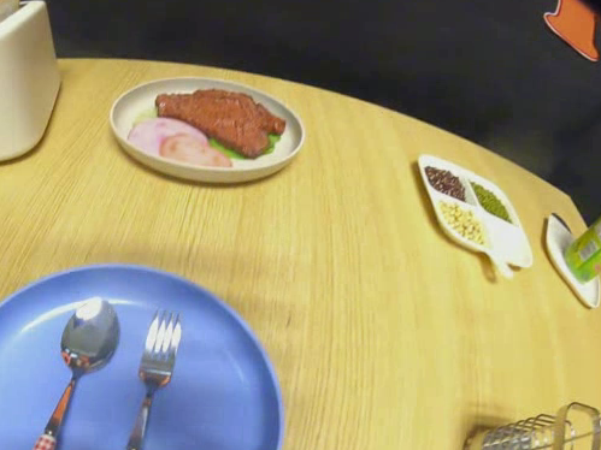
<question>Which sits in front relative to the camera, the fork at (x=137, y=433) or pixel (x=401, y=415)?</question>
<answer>The fork at (x=137, y=433).</answer>
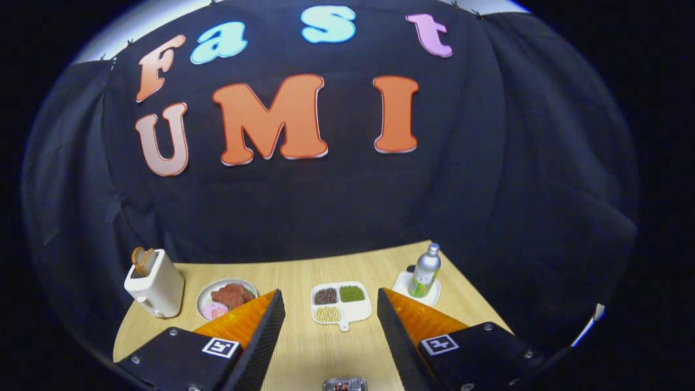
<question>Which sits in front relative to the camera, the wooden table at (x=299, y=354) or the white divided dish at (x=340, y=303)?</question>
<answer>The wooden table.</answer>
